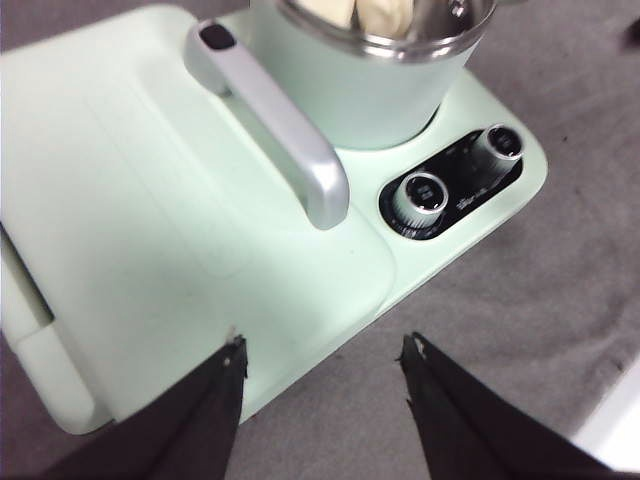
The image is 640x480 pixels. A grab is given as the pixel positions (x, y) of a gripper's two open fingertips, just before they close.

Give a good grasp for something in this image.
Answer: [[226, 155], [307, 111]]

